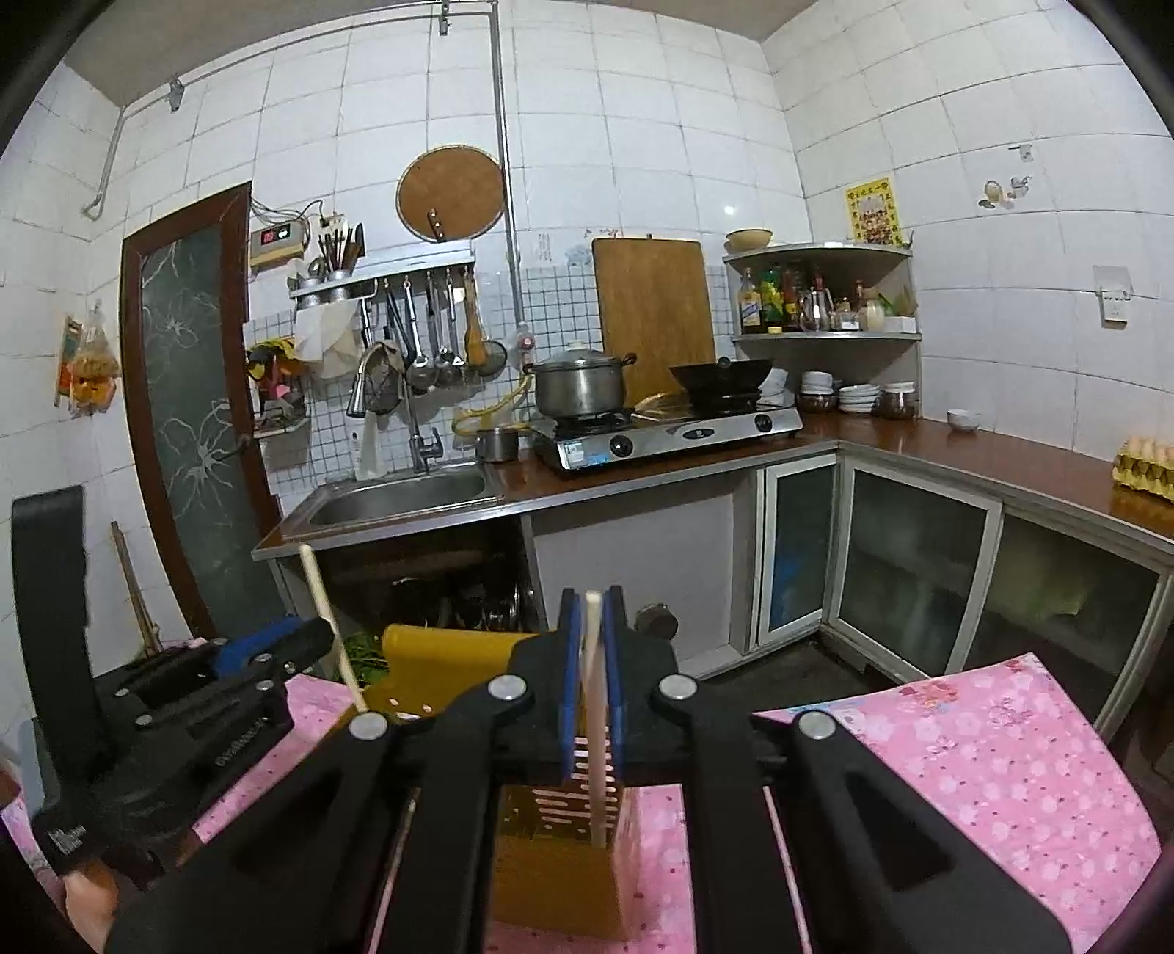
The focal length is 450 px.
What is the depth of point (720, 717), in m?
0.07
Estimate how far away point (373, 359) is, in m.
1.06
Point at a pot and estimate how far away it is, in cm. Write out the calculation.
Location: (580, 382)
Opposite edges: (533, 372), (625, 393)
Apparent span = √((625 - 533)² + (393 - 372)²) = 94 px
Physical span ≈ 25.0 cm
Depth = focal length × physical span / apparent span = 450 × 25.0 / 94 = 119.7 cm
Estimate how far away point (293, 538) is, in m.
0.83
